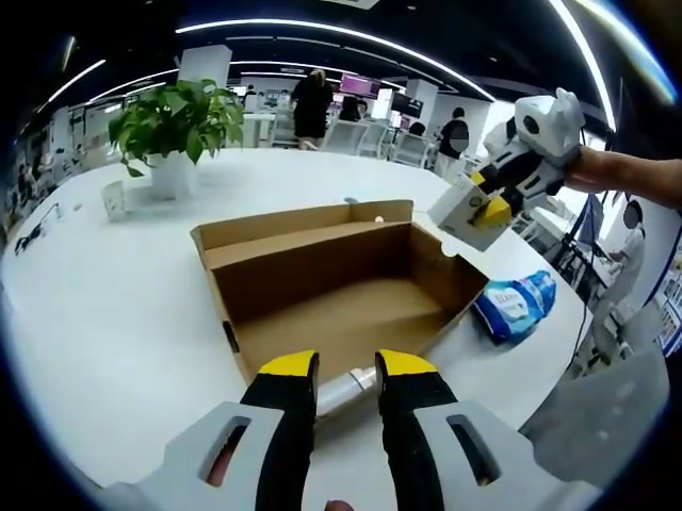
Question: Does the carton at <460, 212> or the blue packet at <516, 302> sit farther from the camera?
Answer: blue packet

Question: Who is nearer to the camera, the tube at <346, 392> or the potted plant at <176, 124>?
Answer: tube

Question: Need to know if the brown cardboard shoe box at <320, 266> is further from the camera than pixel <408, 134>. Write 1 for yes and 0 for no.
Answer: 0

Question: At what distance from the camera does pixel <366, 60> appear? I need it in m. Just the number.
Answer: 4.190

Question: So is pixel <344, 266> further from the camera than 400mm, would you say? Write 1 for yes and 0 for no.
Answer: 0

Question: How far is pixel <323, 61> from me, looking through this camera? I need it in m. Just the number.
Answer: 4.416

